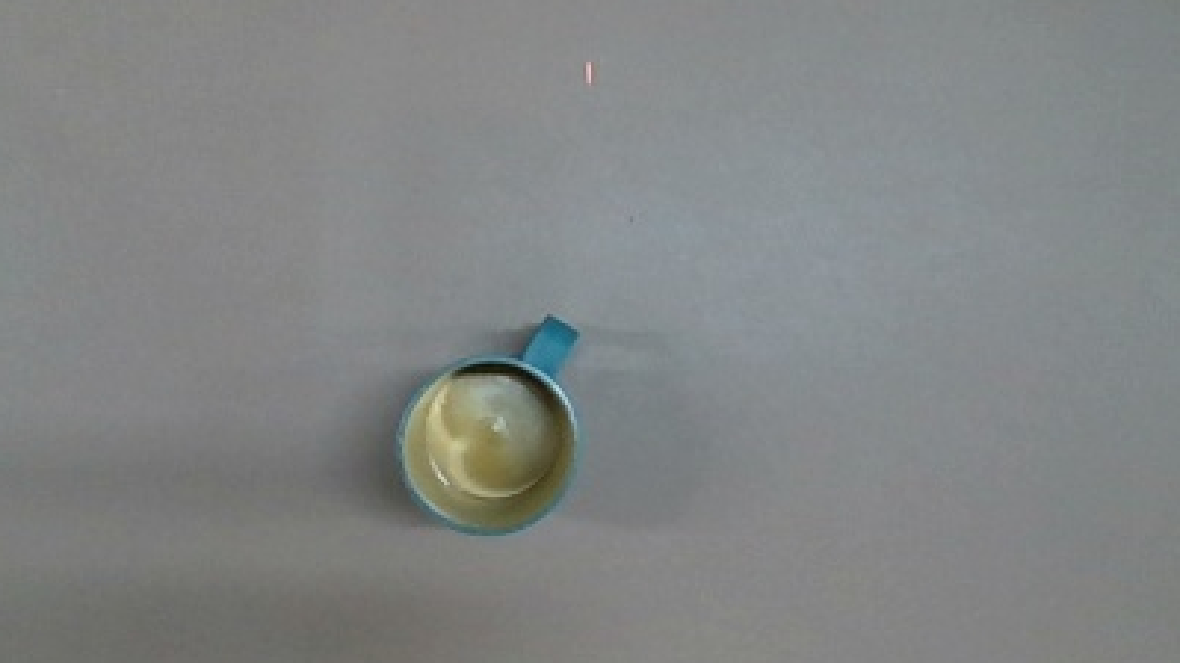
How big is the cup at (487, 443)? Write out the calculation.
True size ≈ 9.0 cm
Endpoints: (487, 356), (487, 534)
Size in the image = 534 - 356 = 178 px
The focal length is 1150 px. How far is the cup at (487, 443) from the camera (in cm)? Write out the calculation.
Distance = focal length × true size / size in the image = 1150 × 9.0 / 178 = 58.1 cm
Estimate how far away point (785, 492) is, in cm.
60.9
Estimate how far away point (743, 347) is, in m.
0.60
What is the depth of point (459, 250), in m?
0.60
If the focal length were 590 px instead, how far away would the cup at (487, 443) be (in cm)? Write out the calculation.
Distance = focal length × true size / size in the image = 590 × 9.0 / 178 = 29.8 cm
